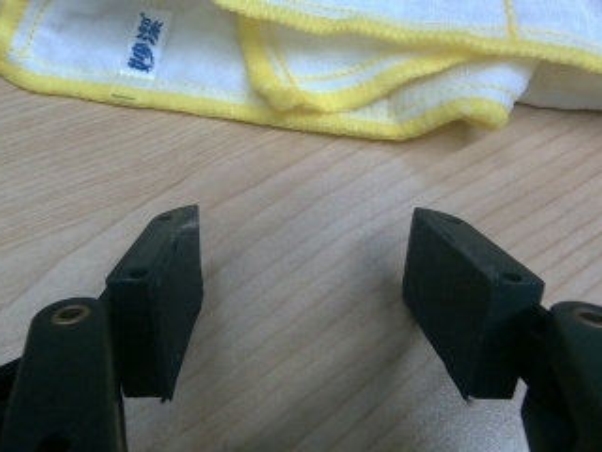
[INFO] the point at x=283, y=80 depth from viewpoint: 13.0 cm
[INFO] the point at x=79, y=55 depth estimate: 13.7 cm
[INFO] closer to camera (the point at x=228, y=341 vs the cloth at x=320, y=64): the point at x=228, y=341
